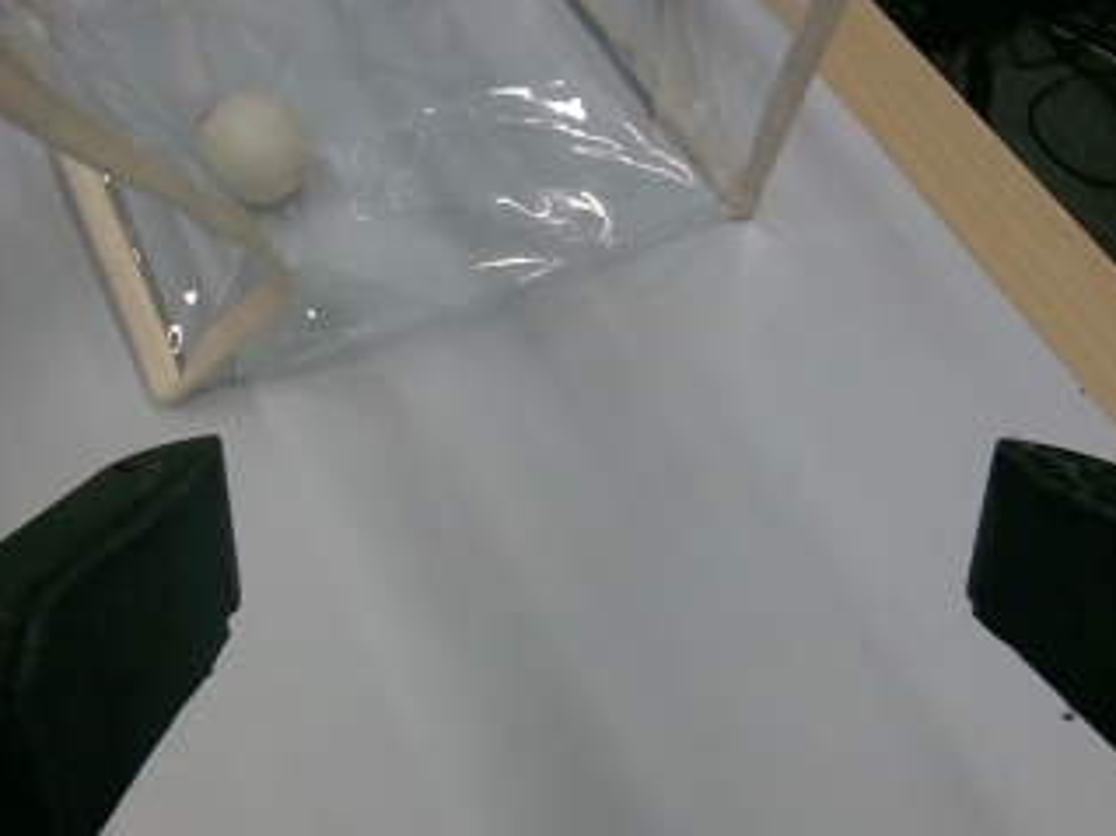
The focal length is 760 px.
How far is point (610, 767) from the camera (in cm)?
22.6
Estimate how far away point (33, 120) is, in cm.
14.0
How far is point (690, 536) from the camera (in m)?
0.261
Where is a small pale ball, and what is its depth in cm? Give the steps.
Position in the image: (257, 148)
Opposite edges: (215, 108), (296, 189)
Span in the image = sqrt((296 - 215)^2 + (189 - 108)^2) = 115 px
Actual span: about 4.2 cm
Depth = focal length * actual span / span in the image = 760 * 4.2 / 115 = 27.8 cm
